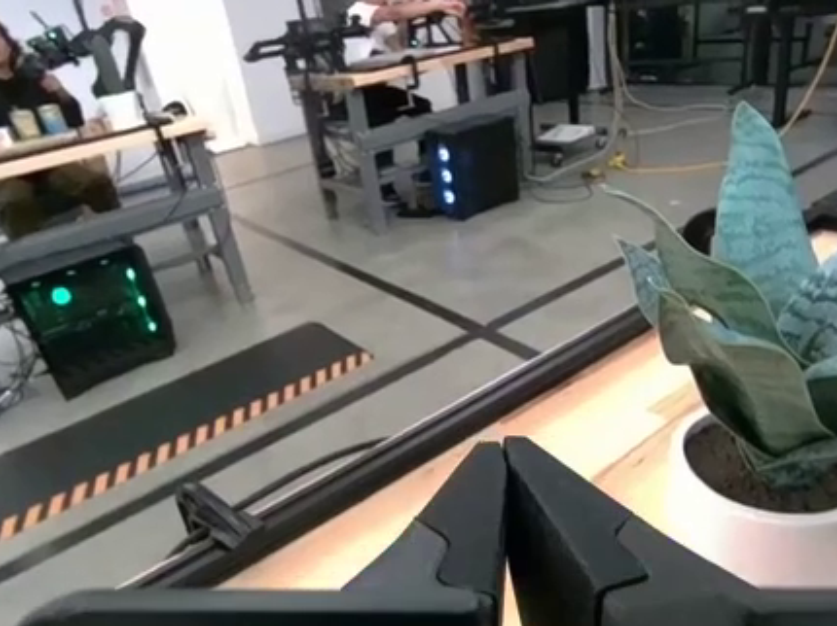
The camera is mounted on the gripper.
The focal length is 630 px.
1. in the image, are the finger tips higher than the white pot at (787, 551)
Yes.
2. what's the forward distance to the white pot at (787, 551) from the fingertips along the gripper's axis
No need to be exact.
5 inches.
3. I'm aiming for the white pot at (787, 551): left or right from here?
Right.
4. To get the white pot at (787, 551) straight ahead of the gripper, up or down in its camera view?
Down.
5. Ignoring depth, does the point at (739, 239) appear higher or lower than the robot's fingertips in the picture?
Higher.
